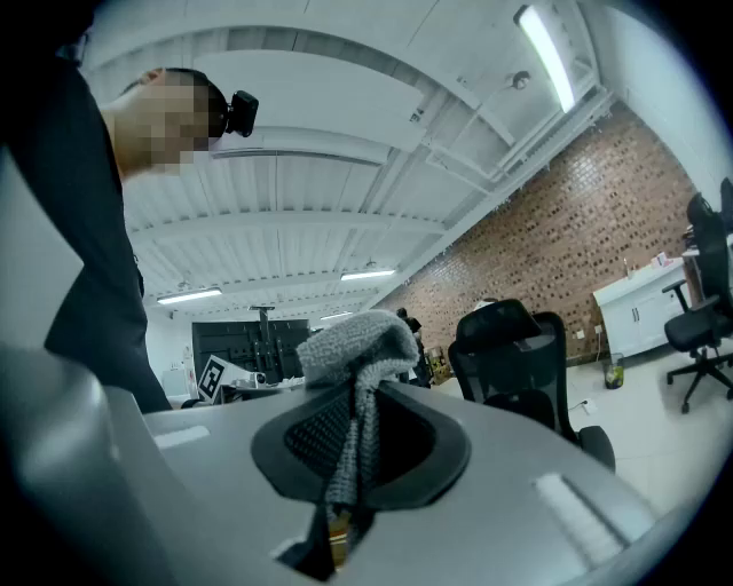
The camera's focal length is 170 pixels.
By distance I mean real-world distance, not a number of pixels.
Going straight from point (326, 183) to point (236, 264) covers 1.96 meters.
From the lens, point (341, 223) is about 2.17 meters away.
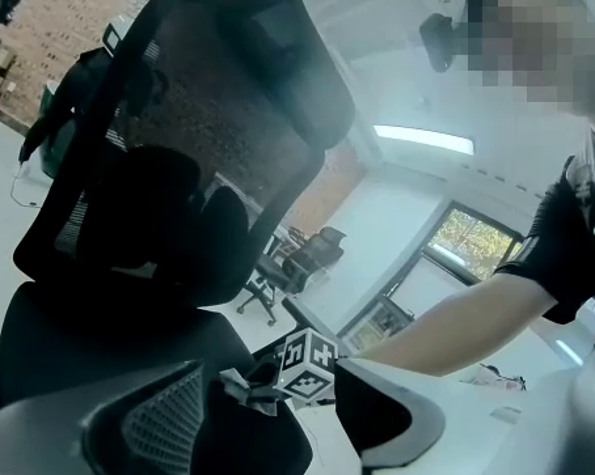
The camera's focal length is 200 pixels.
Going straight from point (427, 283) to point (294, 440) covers 2.60 meters.
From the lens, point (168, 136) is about 0.27 meters away.
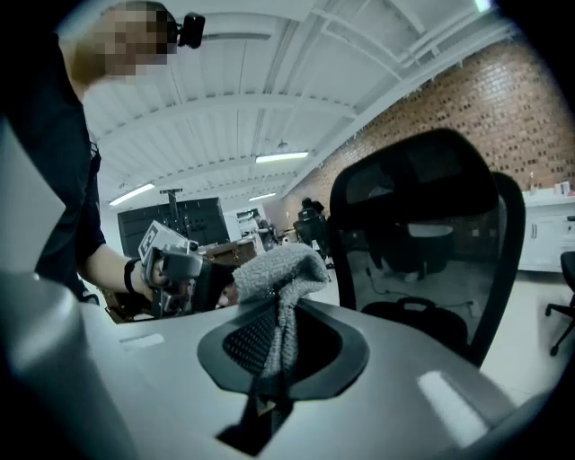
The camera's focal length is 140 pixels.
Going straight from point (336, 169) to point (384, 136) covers 1.33 meters.
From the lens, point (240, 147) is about 2.49 meters away.
